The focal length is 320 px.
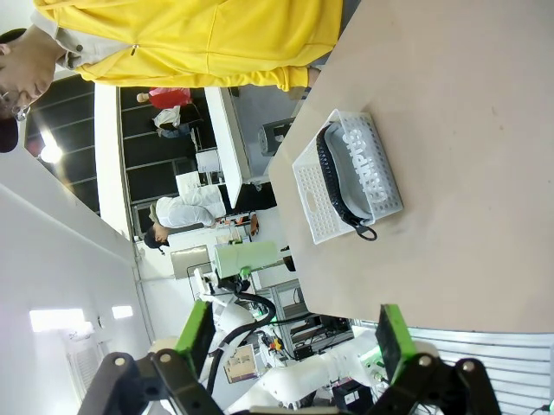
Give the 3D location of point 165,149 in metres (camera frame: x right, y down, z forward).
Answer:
(-1.631, -1.045, 4.580)

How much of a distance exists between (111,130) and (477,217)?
4944 mm

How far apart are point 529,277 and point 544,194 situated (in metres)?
0.10

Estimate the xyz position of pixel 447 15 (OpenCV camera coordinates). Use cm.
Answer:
(23.3, -26.9, 31.1)

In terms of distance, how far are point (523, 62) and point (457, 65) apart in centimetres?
10.7

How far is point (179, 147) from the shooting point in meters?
4.61

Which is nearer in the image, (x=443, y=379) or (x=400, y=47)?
(x=443, y=379)

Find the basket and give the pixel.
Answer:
(322, 201)

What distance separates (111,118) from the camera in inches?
168.40

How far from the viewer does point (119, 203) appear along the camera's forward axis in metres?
4.26

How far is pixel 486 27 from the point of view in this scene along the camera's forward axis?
264 mm

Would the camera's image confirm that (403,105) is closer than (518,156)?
No

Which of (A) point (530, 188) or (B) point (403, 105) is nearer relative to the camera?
(A) point (530, 188)

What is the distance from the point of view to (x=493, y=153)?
316mm

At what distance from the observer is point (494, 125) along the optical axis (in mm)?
306

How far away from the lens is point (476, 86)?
0.32 m

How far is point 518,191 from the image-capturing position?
29.1 cm

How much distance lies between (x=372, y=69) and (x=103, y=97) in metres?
5.02
